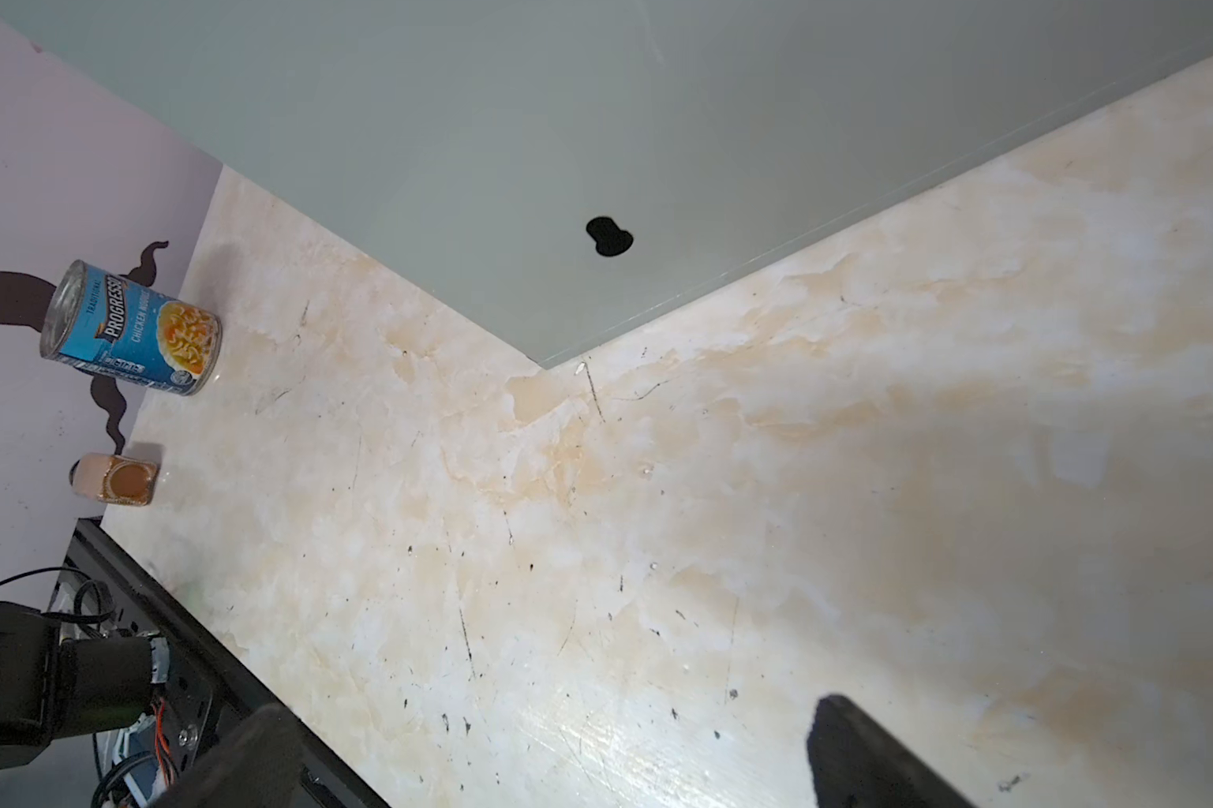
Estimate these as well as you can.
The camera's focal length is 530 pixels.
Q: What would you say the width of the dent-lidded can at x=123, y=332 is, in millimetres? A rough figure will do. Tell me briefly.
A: My estimate is 79 millimeters.
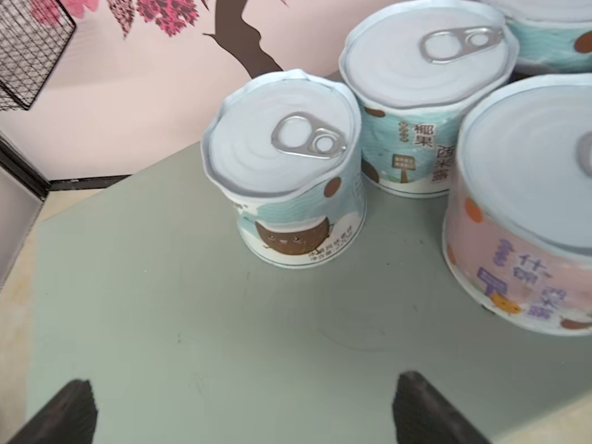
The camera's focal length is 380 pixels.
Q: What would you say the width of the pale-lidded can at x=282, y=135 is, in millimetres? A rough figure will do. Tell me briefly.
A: My estimate is 67 millimeters.
